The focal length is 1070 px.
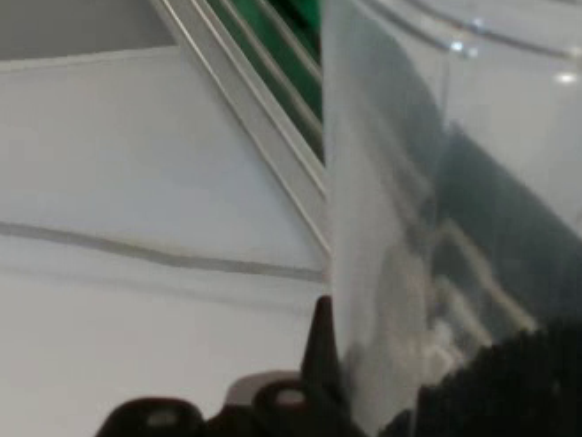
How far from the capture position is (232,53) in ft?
2.458

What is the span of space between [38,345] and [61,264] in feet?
0.205

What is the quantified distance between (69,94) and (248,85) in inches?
5.56

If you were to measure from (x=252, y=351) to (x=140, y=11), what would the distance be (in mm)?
352

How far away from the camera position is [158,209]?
713 millimetres

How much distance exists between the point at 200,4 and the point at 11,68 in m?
0.148

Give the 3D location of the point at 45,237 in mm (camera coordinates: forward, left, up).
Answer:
(679, 155, -12)

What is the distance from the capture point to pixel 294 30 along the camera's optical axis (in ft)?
2.501

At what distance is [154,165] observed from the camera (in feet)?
2.433

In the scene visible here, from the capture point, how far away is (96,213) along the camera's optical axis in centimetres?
70.1

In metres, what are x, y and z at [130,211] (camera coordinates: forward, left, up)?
(0.707, 0.106, 0.005)

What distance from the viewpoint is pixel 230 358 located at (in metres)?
0.637

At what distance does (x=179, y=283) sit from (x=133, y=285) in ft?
0.093

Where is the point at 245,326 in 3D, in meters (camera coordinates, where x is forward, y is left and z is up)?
(0.655, 0.028, -0.066)

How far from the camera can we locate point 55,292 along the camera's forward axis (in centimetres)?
65.0

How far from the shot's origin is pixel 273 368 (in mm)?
636

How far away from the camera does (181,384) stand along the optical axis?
61.9 centimetres
